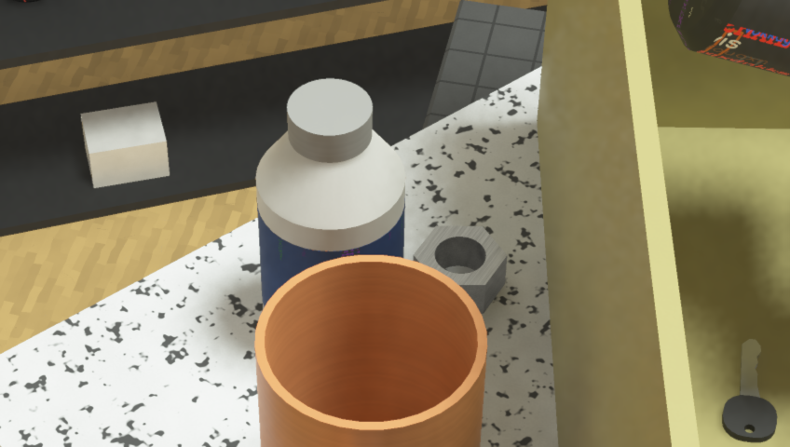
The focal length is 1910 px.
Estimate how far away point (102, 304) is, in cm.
75.3
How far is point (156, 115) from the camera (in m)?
1.96
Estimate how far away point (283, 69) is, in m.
2.09
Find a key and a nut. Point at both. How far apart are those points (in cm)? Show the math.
Key: pixel (749, 402), depth ≈ 71.4 cm
Nut: pixel (469, 255), depth ≈ 76.4 cm
Difference in the image plane ≈ 11.6 cm
Depth difference = 76.4 − 71.4 = 5.0 cm
Straight-line distance = √(difference in the image plane² + depth difference²) = √(11.6² + 5.0²) = 12.6 cm
